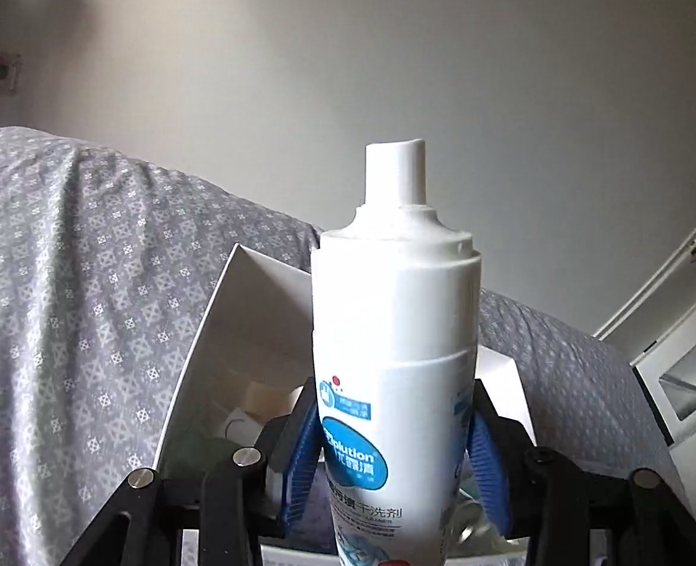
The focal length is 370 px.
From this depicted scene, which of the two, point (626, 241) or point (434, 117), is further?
point (626, 241)

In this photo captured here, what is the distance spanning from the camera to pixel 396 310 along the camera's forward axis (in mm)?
81

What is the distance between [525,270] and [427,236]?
1.540 metres

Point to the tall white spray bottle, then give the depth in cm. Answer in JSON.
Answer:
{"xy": [395, 337], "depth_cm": 8.2}

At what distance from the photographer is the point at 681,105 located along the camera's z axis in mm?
856

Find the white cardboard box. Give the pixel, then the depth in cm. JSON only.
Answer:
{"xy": [203, 331], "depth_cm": 21.9}

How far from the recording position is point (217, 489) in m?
0.067

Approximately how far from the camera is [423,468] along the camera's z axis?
0.089 meters

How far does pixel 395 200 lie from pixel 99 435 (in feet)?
0.907

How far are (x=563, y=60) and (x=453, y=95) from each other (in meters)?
0.392

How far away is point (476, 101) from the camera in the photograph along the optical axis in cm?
95.0

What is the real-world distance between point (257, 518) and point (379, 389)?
0.138 feet

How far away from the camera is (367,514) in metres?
0.096

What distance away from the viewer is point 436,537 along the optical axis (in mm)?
99

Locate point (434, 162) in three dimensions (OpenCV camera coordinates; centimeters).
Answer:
(26.7, -38.3, 109.1)

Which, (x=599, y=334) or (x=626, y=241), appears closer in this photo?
(x=626, y=241)

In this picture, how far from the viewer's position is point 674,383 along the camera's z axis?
5.896 ft

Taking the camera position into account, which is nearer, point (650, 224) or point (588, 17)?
point (588, 17)

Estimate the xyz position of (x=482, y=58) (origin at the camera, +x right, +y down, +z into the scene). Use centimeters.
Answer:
(36.4, -64.7, 85.4)
